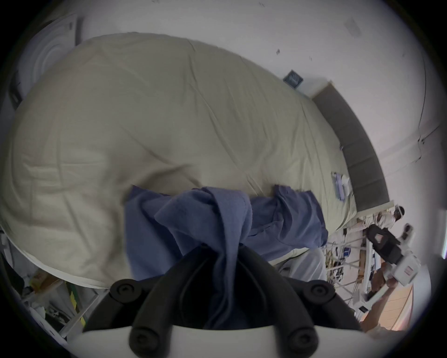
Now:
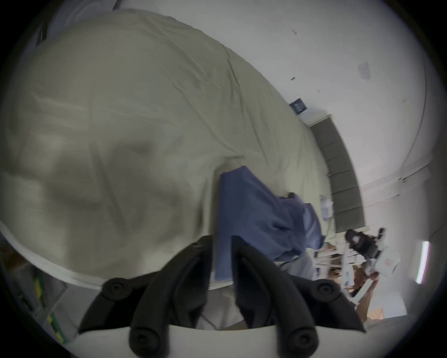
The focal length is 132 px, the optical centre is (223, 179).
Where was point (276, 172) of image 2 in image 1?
[250, 167]
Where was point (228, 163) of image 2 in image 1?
[163, 178]
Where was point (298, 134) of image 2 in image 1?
[293, 109]
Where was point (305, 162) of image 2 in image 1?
[306, 141]
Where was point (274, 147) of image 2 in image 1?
[246, 135]
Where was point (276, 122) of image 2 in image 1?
[254, 102]
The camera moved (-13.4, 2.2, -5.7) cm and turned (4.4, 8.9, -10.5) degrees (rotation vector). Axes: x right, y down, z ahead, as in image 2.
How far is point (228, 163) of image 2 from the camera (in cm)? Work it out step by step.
Match in image 1: (163, 178)
Lens distortion: too large to triangulate
Estimated depth ≈ 23.7 cm
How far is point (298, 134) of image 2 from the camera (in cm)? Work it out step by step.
Match in image 1: (293, 109)
Lens distortion: too large to triangulate
Estimated depth ≈ 71.1 cm
